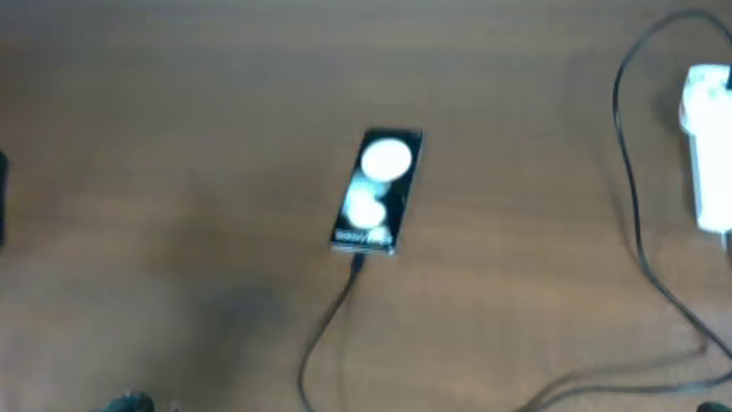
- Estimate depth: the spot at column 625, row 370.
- 43.9 cm
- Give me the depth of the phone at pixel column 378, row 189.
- 60.2 cm
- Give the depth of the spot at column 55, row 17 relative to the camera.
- 96.5 cm
